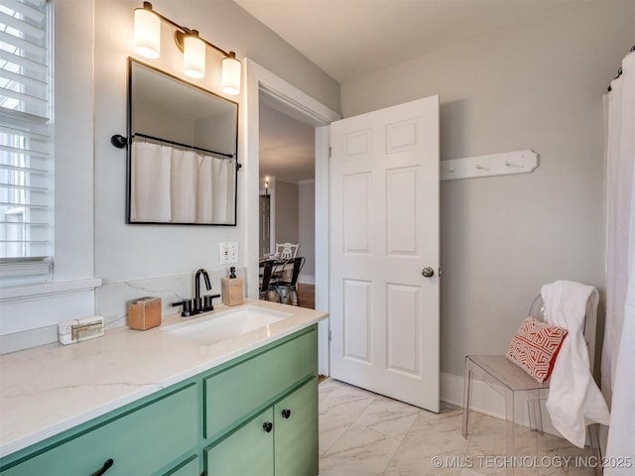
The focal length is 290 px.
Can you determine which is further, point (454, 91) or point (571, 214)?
point (454, 91)

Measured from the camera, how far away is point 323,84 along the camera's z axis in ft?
7.57

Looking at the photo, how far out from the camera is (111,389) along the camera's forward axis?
651mm

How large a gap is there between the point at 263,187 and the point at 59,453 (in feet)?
22.6

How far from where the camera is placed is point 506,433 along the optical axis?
1.59 m

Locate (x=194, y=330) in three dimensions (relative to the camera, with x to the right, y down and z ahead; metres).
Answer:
(-0.50, 0.38, 1.19)

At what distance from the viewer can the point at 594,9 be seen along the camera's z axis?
5.19ft

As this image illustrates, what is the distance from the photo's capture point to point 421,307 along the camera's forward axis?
195 cm

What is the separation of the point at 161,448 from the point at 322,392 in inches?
65.1

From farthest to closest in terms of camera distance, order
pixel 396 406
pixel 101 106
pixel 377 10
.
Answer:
pixel 396 406 → pixel 377 10 → pixel 101 106

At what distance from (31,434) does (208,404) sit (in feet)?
1.28

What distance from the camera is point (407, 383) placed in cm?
201

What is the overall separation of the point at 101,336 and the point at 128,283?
215mm

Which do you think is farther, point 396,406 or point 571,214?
point 396,406

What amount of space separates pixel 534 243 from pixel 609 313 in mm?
541

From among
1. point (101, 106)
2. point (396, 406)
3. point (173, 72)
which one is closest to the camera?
point (101, 106)

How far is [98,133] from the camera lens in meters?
1.06

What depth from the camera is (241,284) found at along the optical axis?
4.77 feet

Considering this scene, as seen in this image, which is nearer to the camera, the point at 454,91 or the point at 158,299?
the point at 158,299

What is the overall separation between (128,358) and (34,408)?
0.24 m

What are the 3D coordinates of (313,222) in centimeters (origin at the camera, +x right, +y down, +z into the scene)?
(-11, -38, 721)

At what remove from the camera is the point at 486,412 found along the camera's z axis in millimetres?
1919

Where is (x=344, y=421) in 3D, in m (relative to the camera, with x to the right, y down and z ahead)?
(0.17, 1.16, 1.85)
